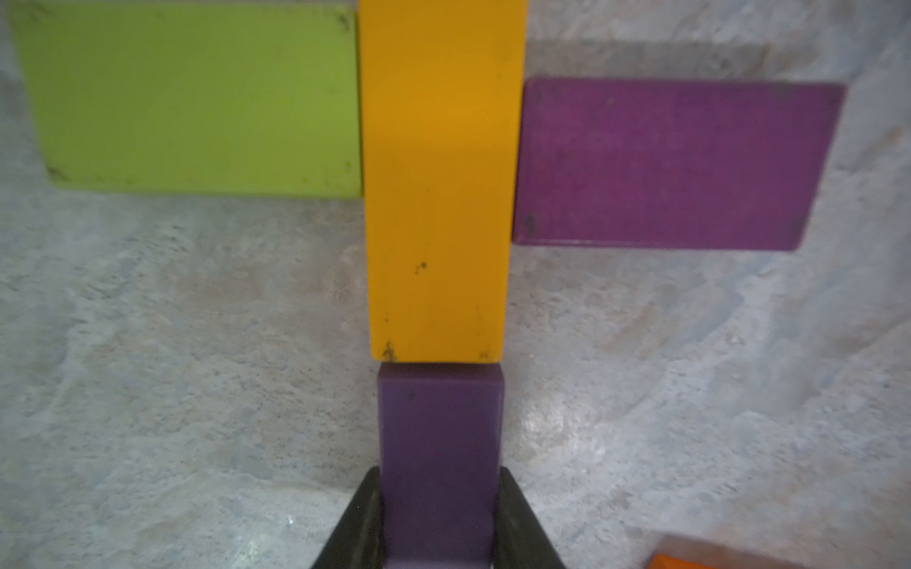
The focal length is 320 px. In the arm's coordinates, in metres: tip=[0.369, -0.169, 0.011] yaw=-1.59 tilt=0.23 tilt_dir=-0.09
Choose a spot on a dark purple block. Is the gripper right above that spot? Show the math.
Dark purple block: pixel (438, 433)
Spot straight below the gripper: (443, 479)
Gap right in the image ≈ -0.002 m
Gap up in the image ≈ 0.027 m
Image right, in the arm's axes = (cos(yaw), sin(yaw)) = (cos(-1.59), sin(-1.59)) = (-0.019, -1.000)
Image up, in the arm's axes = (-sin(yaw), cos(yaw)) = (1.000, -0.019)
Move = gap right × image right + gap up × image up = -0.002 × (-0.019, -1.000) + 0.027 × (1.000, -0.019) = (0.027, 0.001) m
Goal = tip + move = (0.369, -0.169) + (0.027, 0.001) = (0.396, -0.168) m
Distance to move = √(0.027² + 0.001²) = 0.027 m
Lined up (within 0.02 m)? 0.027 ≥ 0.02, so no
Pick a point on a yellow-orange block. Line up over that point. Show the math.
Yellow-orange block: pixel (435, 188)
Spot straight below the gripper: (443, 479)
Gap right in the image ≈ -0.001 m
Gap up in the image ≈ 0.077 m
Image right, in the arm's axes = (cos(yaw), sin(yaw)) = (cos(-1.59), sin(-1.59)) = (-0.019, -1.000)
Image up, in the arm's axes = (-sin(yaw), cos(yaw)) = (1.000, -0.019)
Move = gap right × image right + gap up × image up = -0.001 × (-0.019, -1.000) + 0.077 × (1.000, -0.019) = (0.077, 0.000) m
Goal = tip + move = (0.369, -0.169) + (0.077, 0.000) = (0.446, -0.169) m
Distance to move = √(0.077² + 0.000²) = 0.077 m
Lined up to begin with (within 0.02 m)? 0.077 ≥ 0.02, so no
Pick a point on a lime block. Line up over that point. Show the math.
Lime block: pixel (197, 98)
Spot straight below the gripper: (443, 479)
Gap right in the image ≈ -0.044 m
Gap up in the image ≈ 0.091 m
Image right, in the arm's axes = (cos(yaw), sin(yaw)) = (cos(-1.59), sin(-1.59)) = (-0.019, -1.000)
Image up, in the arm's axes = (-sin(yaw), cos(yaw)) = (1.000, -0.019)
Move = gap right × image right + gap up × image up = -0.044 × (-0.019, -1.000) + 0.091 × (1.000, -0.019) = (0.092, 0.042) m
Goal = tip + move = (0.369, -0.169) + (0.092, 0.042) = (0.461, -0.127) m
Distance to move = √(0.092² + 0.042²) = 0.101 m
Lined up to begin with (within 0.02 m)? 0.101 ≥ 0.02, so no
